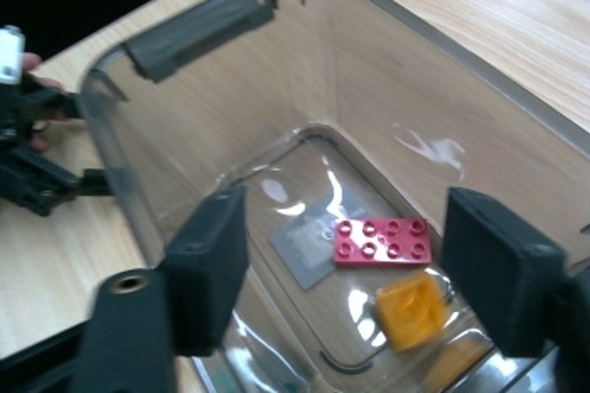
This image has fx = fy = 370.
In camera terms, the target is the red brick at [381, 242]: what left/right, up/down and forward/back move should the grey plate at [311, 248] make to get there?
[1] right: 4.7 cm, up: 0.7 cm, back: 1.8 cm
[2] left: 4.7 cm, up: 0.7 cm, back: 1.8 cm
1

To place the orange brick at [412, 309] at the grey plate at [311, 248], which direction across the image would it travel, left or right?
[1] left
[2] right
1

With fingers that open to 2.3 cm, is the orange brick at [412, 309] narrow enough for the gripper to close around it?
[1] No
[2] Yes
1

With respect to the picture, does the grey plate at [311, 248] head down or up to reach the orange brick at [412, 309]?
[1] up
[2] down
2

